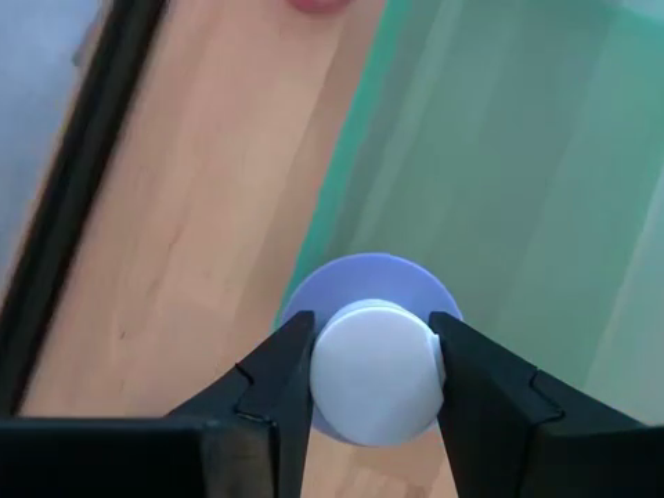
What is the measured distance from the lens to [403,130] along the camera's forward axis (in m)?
0.254

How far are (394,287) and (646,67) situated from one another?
0.245 metres

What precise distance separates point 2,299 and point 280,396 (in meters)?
0.246

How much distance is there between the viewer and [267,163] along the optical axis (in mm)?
255

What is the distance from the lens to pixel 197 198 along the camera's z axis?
256 mm

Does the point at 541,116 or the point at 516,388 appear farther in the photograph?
the point at 541,116

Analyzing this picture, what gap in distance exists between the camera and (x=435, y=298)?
4.26 inches

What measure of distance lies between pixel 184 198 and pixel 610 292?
9.80 inches

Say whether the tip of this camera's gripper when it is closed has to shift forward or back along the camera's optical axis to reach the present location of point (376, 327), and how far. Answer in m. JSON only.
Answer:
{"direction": "back", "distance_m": 0.024}

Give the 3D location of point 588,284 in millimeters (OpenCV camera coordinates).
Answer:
(146, 20, 254)

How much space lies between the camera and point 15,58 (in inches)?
38.59

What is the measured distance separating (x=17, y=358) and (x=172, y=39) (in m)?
0.200

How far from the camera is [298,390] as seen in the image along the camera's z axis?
7.7 cm

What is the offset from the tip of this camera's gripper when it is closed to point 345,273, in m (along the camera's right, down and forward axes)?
(-0.006, -0.014, 0.001)

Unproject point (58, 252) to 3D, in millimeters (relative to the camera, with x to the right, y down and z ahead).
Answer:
(-152, 2, 246)

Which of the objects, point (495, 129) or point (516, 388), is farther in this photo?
point (495, 129)

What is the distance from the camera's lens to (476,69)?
0.254 m

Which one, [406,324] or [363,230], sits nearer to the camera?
[406,324]

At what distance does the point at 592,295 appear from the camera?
0.254 m

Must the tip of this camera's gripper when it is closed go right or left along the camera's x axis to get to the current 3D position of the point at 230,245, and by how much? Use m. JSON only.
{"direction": "left", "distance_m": 0.067}

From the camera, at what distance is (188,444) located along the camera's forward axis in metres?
0.035

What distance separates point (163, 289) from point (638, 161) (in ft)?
0.919

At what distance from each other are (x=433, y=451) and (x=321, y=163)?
17.7 cm

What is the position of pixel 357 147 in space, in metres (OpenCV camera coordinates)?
(0.014, -0.058, 0.254)

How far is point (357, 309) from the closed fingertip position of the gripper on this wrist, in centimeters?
2.4
